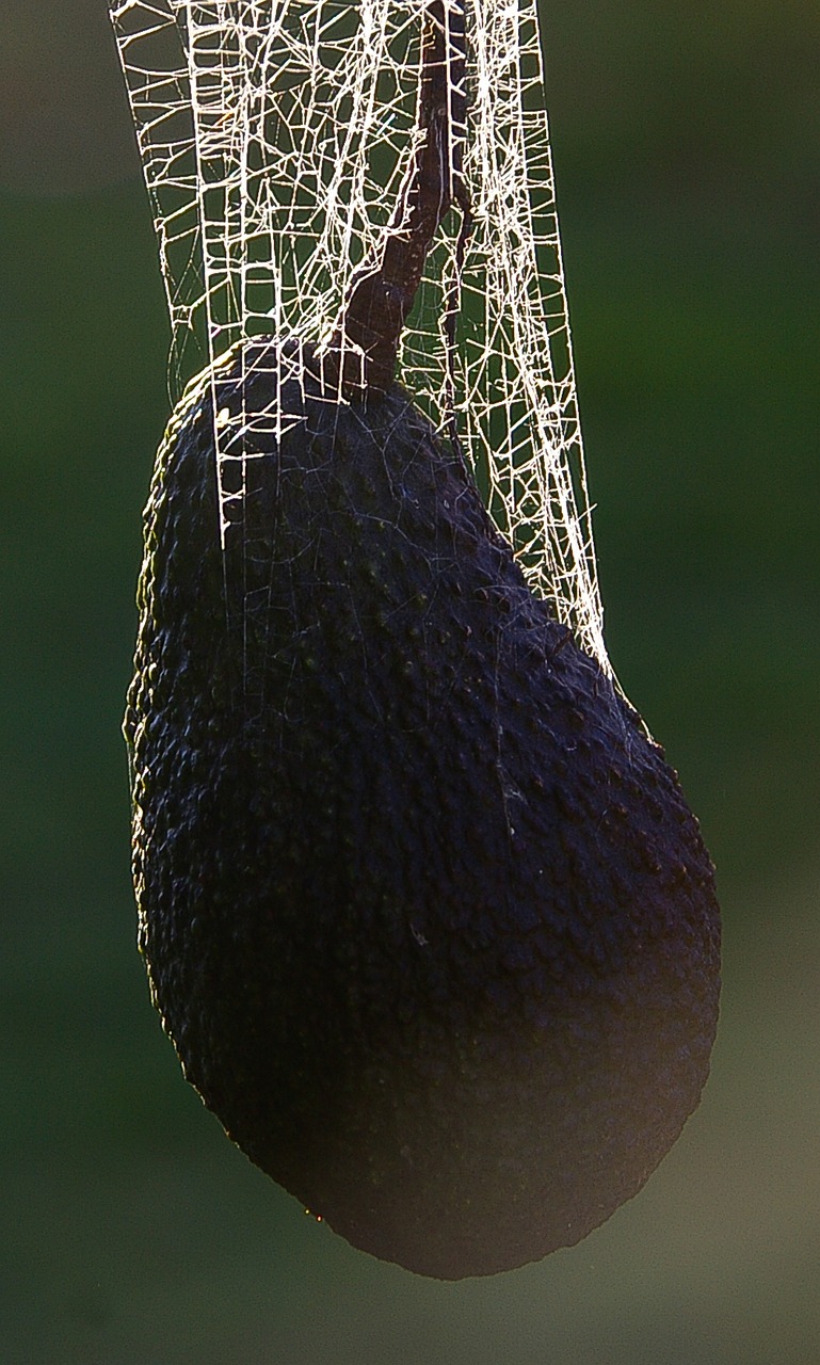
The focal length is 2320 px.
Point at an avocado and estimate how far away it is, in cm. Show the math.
Location: (399, 845)
Edge pixels: (242, 354), (535, 1254)
Apparent size = √((535 - 242)² + (1254 - 354)²) = 946 px
Actual size ≈ 10.4 cm
Depth = focal length · actual size / apparent size = 2320 · 10.4 / 946 = 25.5 cm
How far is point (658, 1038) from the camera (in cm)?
26.0
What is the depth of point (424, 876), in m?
0.25
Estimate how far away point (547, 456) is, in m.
0.26
